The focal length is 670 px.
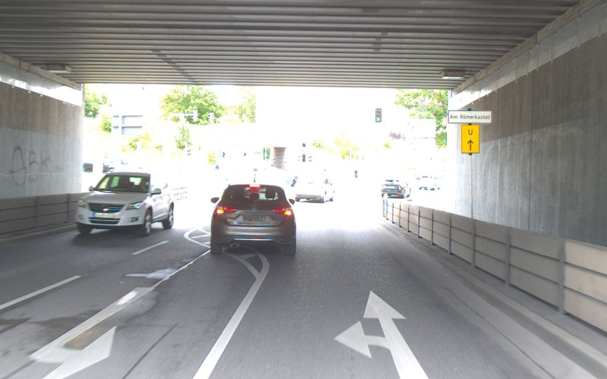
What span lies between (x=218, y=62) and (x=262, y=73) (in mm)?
2287

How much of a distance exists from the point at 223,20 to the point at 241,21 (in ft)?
1.39

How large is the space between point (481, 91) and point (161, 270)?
13.5 meters

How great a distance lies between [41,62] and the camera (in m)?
21.3

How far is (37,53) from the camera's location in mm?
19710

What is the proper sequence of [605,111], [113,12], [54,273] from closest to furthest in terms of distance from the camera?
[54,273] < [605,111] < [113,12]

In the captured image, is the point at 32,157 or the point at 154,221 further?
the point at 32,157

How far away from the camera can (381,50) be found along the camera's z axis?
1832 cm

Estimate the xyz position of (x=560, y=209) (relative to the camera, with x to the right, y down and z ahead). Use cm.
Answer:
(541, 39, 1409)

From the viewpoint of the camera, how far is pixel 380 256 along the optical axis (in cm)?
1418

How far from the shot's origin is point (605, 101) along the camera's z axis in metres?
12.0

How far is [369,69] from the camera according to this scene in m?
21.7

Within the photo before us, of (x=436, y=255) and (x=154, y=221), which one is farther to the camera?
(x=154, y=221)

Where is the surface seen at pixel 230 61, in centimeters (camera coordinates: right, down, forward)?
(-222, -373, 2049)

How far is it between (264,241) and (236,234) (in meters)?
0.55

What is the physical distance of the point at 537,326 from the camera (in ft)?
23.5

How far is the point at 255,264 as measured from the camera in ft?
40.9

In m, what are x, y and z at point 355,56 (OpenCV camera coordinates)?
(1.48, -3.65, 19.16)

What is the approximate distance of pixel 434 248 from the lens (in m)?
14.9

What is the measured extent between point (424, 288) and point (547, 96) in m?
7.28

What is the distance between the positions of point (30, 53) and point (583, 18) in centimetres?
1516

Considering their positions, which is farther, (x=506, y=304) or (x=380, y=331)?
(x=506, y=304)

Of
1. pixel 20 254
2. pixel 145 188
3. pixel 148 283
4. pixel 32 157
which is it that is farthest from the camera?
pixel 32 157
